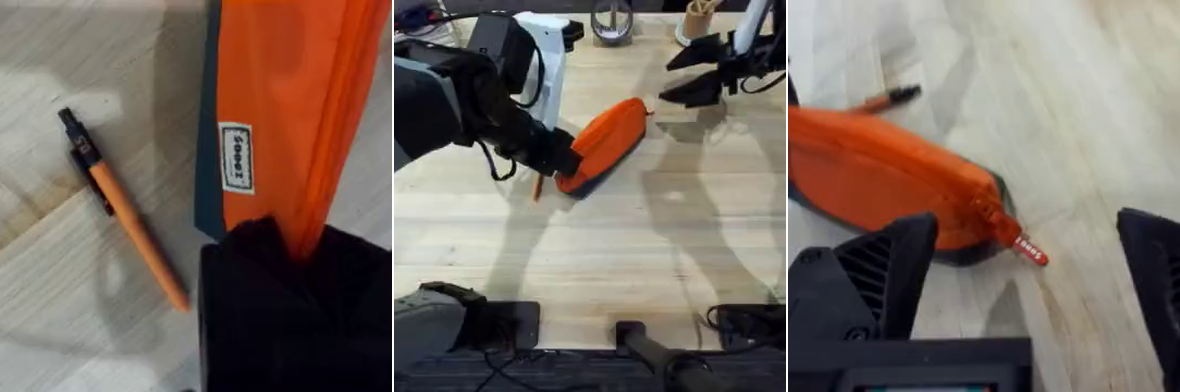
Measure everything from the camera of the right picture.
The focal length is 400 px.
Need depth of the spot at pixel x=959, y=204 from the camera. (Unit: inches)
9.9 in from the camera.
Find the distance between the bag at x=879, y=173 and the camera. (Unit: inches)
10.4 in, roughly.
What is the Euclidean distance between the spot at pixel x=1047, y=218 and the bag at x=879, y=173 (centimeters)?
Roughly 12.2 cm in a straight line.
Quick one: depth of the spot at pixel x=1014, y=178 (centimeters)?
32.0 cm.
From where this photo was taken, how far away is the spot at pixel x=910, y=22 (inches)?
Somewhere near 19.0 in.
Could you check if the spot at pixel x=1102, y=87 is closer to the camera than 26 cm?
no
